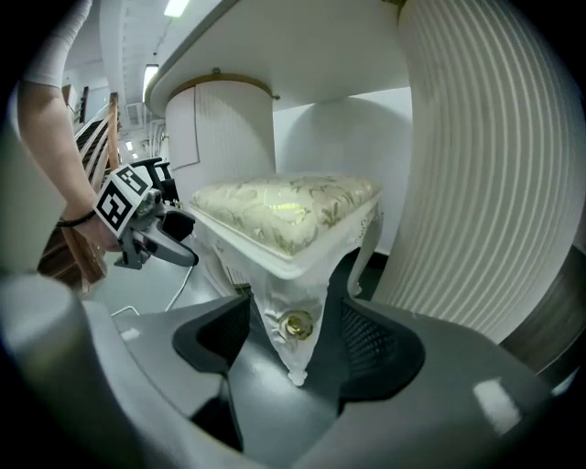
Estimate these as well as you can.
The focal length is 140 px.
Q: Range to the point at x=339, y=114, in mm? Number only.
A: 463
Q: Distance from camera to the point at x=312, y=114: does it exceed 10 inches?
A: yes
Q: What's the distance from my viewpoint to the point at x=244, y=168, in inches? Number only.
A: 15.4
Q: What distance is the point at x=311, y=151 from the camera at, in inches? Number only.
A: 24.1
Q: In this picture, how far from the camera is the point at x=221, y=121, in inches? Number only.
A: 11.2
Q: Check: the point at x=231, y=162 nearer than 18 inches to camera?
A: yes
